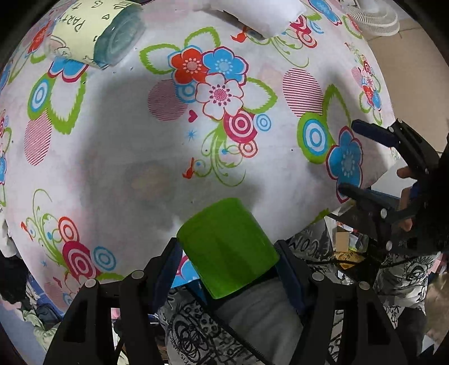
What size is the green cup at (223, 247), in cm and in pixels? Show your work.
True size: about 4.5 cm
Edges: (193, 266), (260, 226)
Apparent size = sqrt((260 - 193)^2 + (266 - 226)^2) = 78 px
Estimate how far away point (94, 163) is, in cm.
11.4
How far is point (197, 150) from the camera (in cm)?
13.4
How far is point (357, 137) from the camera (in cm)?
17.5
